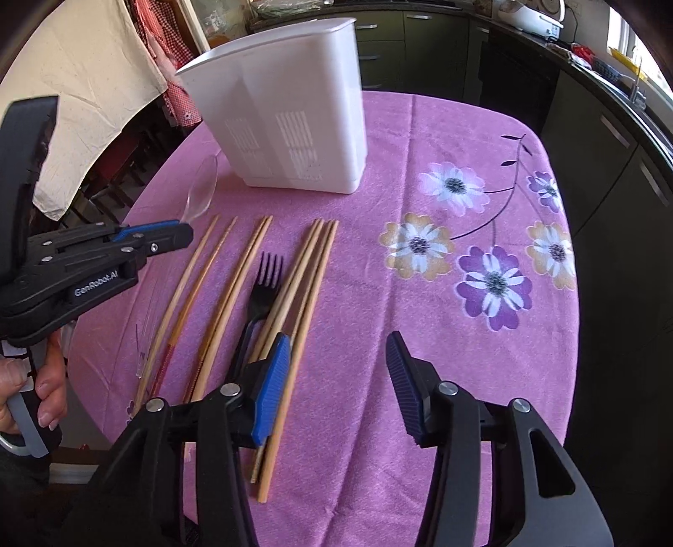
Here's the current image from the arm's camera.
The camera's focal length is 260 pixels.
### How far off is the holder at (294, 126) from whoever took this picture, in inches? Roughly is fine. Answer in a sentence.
The holder at (294, 126) sits 7 in from the camera.

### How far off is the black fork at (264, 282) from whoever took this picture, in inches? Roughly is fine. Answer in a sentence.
The black fork at (264, 282) sits 8 in from the camera.

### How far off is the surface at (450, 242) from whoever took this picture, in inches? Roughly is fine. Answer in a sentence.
The surface at (450, 242) sits 8 in from the camera.

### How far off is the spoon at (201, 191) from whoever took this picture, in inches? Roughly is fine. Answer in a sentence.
The spoon at (201, 191) sits 11 in from the camera.

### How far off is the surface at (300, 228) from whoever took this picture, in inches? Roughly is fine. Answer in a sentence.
The surface at (300, 228) sits 9 in from the camera.

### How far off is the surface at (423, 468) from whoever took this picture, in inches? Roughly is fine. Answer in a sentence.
The surface at (423, 468) sits 5 in from the camera.

